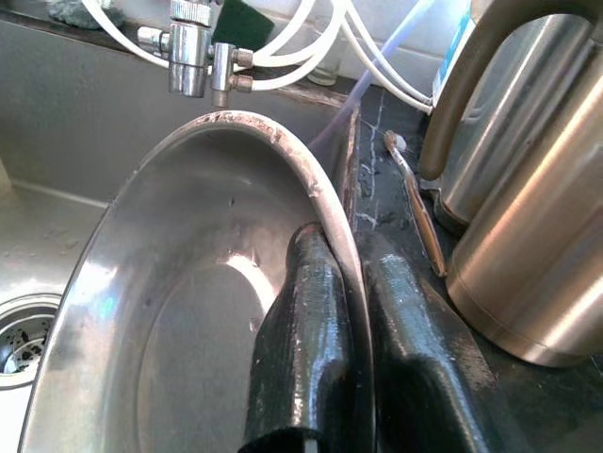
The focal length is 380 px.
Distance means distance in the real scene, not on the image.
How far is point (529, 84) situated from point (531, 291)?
9.6cm

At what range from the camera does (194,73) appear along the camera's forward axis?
0.229 m

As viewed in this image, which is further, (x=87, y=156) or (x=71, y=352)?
(x=87, y=156)

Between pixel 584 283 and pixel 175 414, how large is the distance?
0.603 feet

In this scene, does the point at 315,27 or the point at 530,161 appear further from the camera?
the point at 315,27

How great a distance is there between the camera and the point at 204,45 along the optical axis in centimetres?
22.5

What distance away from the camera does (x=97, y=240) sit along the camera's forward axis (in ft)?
0.660

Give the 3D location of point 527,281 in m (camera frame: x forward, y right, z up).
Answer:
(0.165, 0.101, -0.027)

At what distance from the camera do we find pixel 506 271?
17.1 centimetres

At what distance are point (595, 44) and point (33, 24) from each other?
487 mm

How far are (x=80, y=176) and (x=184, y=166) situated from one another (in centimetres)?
41.0

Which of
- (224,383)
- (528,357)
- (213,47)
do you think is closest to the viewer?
(224,383)

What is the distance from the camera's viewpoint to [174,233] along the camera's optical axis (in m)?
0.194

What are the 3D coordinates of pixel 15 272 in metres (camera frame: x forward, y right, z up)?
(0.432, -0.332, -0.060)

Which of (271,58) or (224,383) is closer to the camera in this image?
(224,383)

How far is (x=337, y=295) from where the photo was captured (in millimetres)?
67

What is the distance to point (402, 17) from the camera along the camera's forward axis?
14.53 inches

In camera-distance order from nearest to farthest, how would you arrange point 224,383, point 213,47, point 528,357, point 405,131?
point 224,383, point 528,357, point 213,47, point 405,131

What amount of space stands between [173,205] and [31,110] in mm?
388

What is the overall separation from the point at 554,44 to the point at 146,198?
203mm

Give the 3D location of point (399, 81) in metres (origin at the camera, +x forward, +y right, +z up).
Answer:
(0.360, 0.095, 0.134)

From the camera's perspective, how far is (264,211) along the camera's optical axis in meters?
0.153

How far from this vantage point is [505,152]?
0.188m
